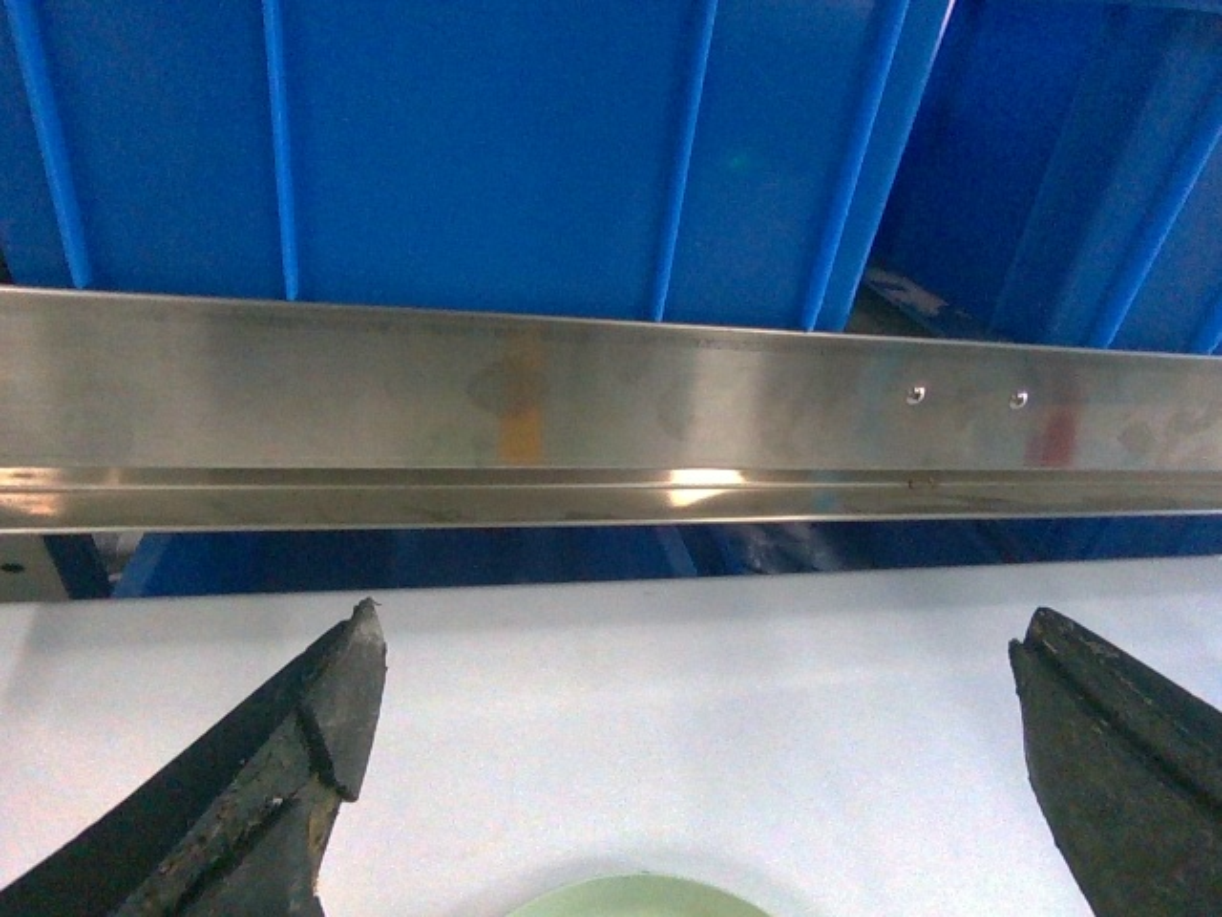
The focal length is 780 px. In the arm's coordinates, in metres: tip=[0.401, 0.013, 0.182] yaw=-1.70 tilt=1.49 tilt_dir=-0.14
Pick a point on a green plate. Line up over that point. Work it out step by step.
Green plate: pixel (642, 889)
Spot straight below the gripper: below the image
Offset right in the image ≈ 0.028 m
Offset up in the image ≈ 0.079 m
Image right, in the arm's axes = (cos(yaw), sin(yaw)) = (cos(-1.70), sin(-1.70)) = (-0.129, -0.992)
Image up, in the arm's axes = (-sin(yaw), cos(yaw)) = (0.992, -0.129)
Move = offset right · image right + offset up · image up = 0.028 · (-0.129, -0.992) + 0.079 · (0.992, -0.129) = (0.075, -0.038) m
New position = tip + move = (0.401, 0.013) + (0.075, -0.038) = (0.476, -0.025) m
Distance to move = √(0.075² + (-0.038)²) = 0.084 m
Lined up to begin with (within 0.02 m)? 0.084 ≥ 0.02, so no
